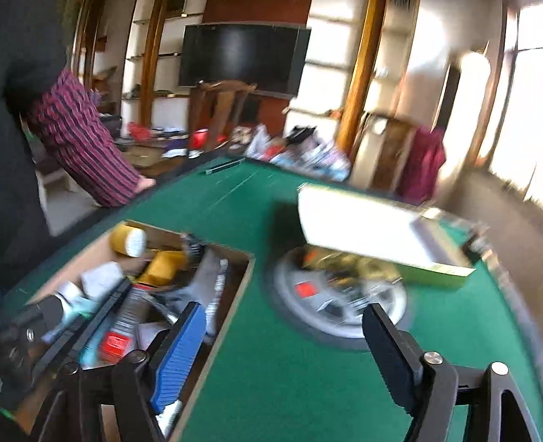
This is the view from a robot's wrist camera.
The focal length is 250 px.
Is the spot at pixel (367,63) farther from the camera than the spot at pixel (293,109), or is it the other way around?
The spot at pixel (293,109) is farther.

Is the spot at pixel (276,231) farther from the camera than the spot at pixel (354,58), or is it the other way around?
The spot at pixel (354,58) is farther.

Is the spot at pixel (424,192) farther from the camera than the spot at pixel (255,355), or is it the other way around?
The spot at pixel (424,192) is farther.

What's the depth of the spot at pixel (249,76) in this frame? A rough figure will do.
Roughly 2.0 meters from the viewpoint.

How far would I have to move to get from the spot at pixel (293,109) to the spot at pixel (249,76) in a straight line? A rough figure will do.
~0.5 meters

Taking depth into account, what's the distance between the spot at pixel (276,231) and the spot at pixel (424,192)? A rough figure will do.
About 1.0 meters.

